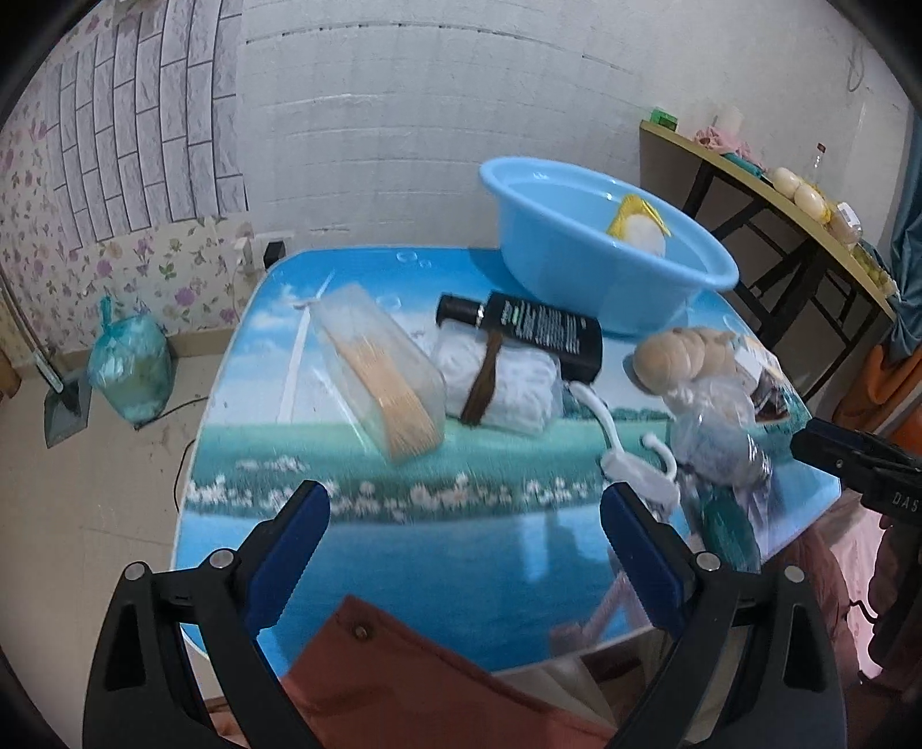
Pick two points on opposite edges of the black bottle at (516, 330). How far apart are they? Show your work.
Real size ≈ 11.9 cm
Edges: (437, 308), (601, 355)
Size in pixels = sqrt((601 - 437)^2 + (355 - 308)^2) = 171 px
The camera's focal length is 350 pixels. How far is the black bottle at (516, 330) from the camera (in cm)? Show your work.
Distance from the camera = focal length * real size / size in pixels = 350 * 11.9 / 171 = 24.4 cm
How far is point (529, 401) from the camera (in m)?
0.195
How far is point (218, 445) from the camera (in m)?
0.171
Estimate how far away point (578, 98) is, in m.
0.548
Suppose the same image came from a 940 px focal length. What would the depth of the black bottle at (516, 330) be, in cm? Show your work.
Distance from the camera = focal length * real size / size in pixels = 940 * 11.9 / 171 = 65.4 cm
